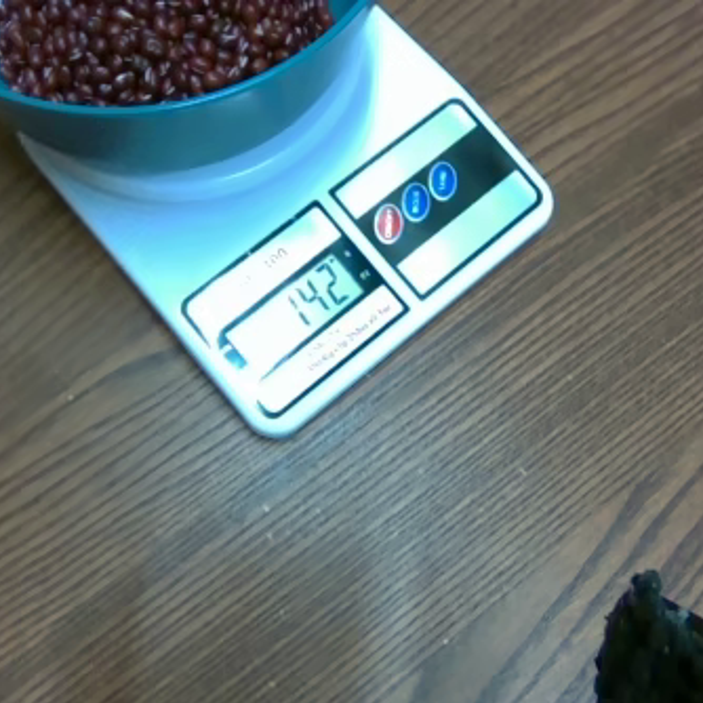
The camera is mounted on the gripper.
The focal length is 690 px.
With respect to the gripper tips, the lateral displacement of the blue bowl at pixel (171, 135) is 3 cm to the left.
Depth-wise, along the approach, the blue bowl at pixel (171, 135) lies in front of the fingers by 14 cm.
The along-axis distance from the fingertips to the white scale at pixel (297, 249) works out to 18 cm.
Per the wrist feed, pointing the jaws at the blue bowl at pixel (171, 135) needs a move up.
